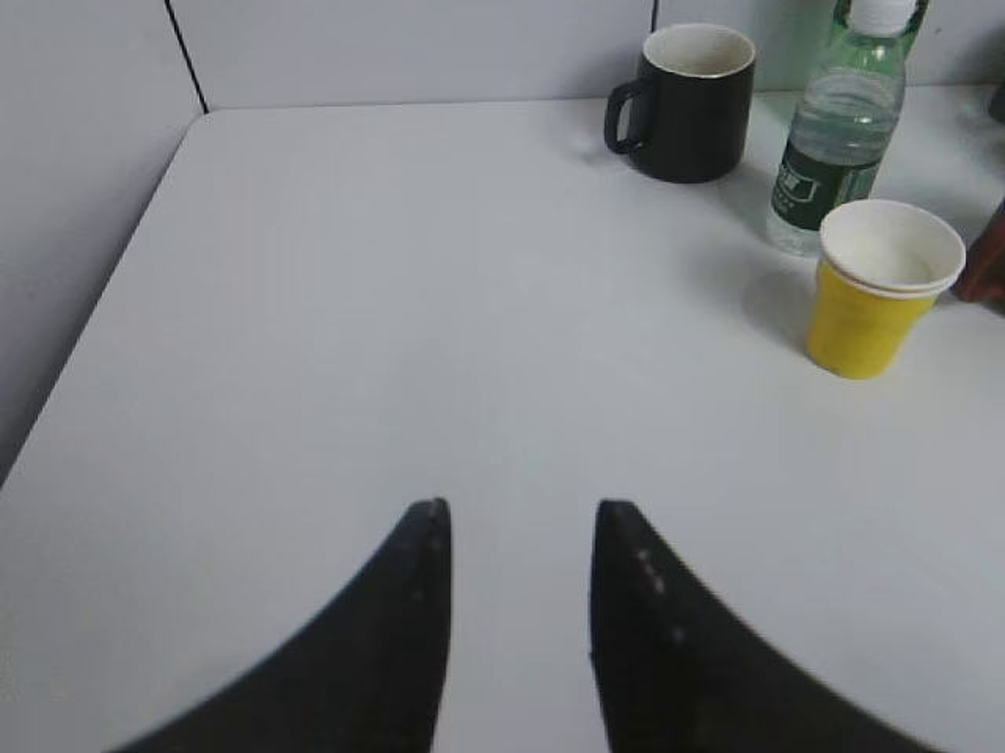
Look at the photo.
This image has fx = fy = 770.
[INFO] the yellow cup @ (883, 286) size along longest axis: 0.098 metres
